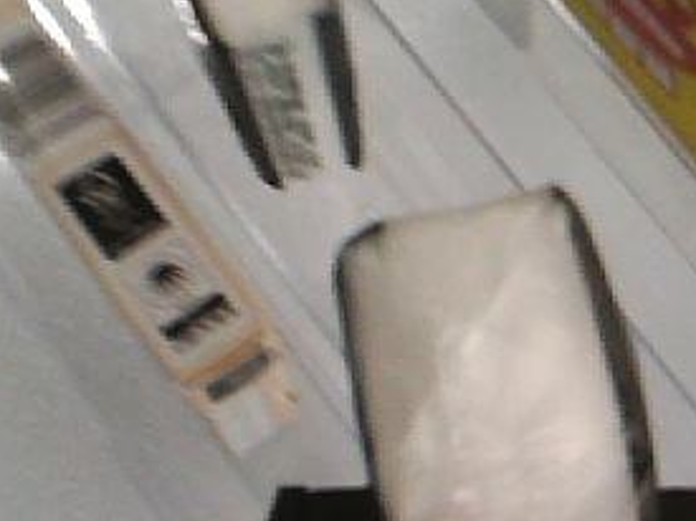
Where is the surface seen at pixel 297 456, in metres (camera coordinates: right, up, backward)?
(-0.014, -0.055, -0.352)

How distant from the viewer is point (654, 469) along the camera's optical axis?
0.097 meters

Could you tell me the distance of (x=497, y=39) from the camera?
389mm

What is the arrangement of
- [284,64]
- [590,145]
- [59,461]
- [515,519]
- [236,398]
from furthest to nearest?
[590,145], [59,461], [236,398], [284,64], [515,519]

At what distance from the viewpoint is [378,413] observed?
0.325ft

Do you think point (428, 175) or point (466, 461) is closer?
point (466, 461)

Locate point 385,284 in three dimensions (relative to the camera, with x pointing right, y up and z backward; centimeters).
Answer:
(0.3, -0.2, -10.3)

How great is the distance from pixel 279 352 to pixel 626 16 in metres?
0.123

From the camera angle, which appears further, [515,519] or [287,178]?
[287,178]

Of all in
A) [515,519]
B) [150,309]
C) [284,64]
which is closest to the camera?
[515,519]

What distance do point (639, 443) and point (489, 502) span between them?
0.042 feet

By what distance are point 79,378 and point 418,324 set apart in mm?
273

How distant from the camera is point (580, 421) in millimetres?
97

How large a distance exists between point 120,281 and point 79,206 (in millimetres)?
19

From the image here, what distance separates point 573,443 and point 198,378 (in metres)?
0.182

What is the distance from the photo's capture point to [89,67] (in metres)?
0.387

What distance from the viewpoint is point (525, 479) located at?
0.314 feet

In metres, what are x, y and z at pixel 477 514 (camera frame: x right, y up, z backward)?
(0.010, -0.020, -0.095)

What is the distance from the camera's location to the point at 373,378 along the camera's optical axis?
100 mm

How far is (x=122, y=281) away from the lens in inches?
10.81

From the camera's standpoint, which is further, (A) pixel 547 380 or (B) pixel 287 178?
(B) pixel 287 178

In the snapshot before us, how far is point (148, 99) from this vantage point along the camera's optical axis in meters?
0.383

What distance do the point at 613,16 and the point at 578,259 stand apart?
116 millimetres
